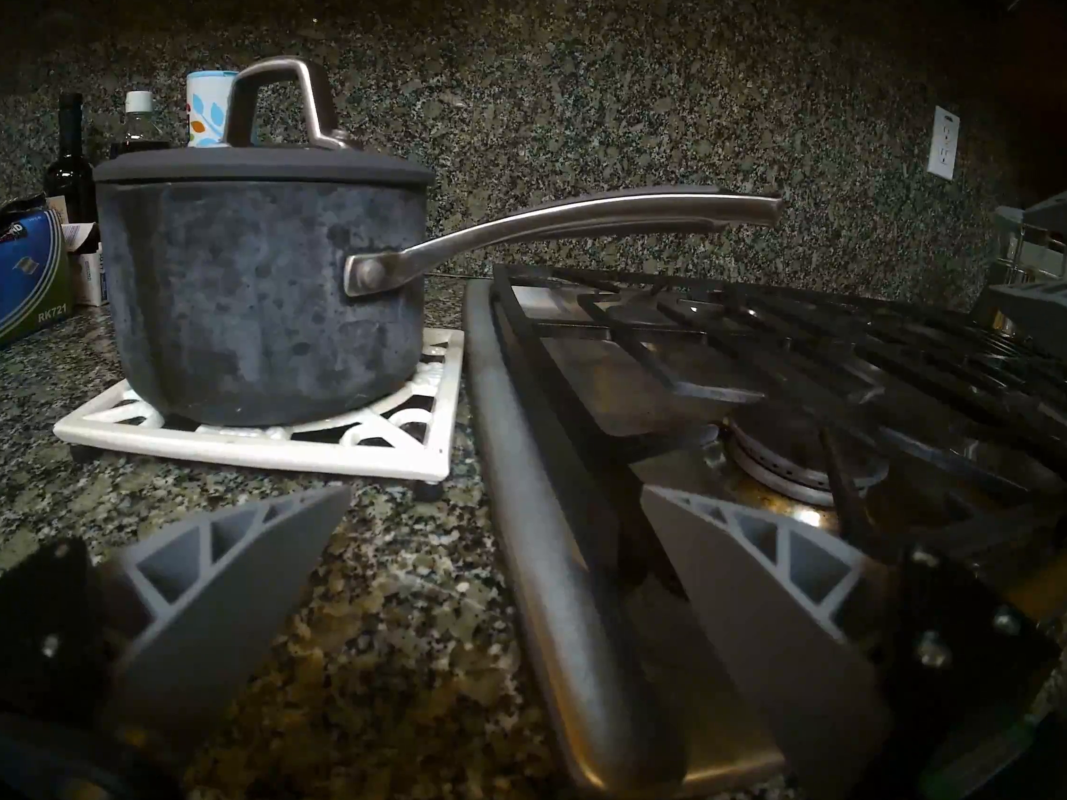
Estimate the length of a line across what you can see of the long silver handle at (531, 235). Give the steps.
Actual size ≈ 15.8 cm
Opposite edges: (344, 268), (763, 196)
Apparent size = √((763 − 344)² + (268 − 196)²) = 425 px
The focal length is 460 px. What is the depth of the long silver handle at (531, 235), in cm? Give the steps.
Distance = focal length × actual size / apparent size = 460 × 15.8 / 425 = 17.1 cm
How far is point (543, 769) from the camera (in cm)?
9.4
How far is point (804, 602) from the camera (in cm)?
6.2
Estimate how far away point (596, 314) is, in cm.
36.7
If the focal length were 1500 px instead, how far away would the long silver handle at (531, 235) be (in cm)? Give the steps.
Distance = focal length × actual size / apparent size = 1500 × 15.8 / 425 = 55.8 cm
